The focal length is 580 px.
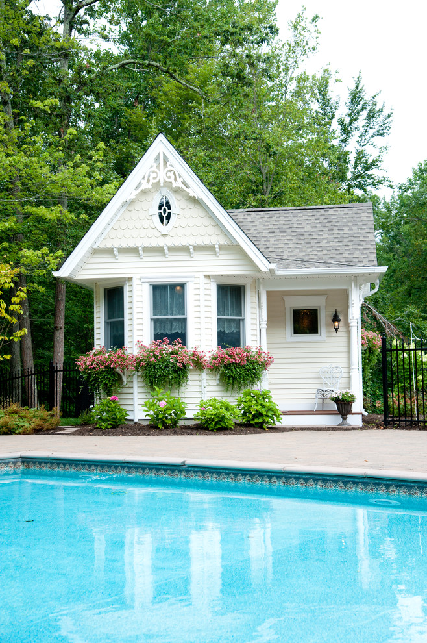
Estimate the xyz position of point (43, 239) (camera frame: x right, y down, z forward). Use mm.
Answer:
(-5001, -2400, 17188)

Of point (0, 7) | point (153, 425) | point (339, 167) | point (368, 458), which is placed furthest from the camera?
point (339, 167)

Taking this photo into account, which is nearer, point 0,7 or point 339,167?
point 0,7

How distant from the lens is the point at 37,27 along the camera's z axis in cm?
1742

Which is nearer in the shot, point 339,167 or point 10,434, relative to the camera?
point 10,434

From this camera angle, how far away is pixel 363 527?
5586mm

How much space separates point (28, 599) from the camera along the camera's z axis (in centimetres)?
413

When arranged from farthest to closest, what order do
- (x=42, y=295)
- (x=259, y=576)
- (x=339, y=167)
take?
(x=339, y=167)
(x=42, y=295)
(x=259, y=576)

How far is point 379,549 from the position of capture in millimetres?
5016

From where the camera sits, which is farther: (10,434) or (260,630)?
(10,434)

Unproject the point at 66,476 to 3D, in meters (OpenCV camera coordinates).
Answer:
(-2.03, 2.13, 8.04)

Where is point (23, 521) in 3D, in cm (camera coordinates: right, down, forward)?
(-203, 213, 622)

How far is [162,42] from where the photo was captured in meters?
22.1

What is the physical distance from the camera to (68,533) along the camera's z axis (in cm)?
567

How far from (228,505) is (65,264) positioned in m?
6.81

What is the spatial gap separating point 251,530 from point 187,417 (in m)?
6.24

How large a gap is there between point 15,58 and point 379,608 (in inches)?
804

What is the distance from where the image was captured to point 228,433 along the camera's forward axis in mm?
10906

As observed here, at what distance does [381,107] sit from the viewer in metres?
31.0

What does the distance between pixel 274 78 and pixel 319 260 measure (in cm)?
1094

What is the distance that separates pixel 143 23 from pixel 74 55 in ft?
32.8

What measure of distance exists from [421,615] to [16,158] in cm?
1360

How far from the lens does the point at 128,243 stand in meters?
11.9
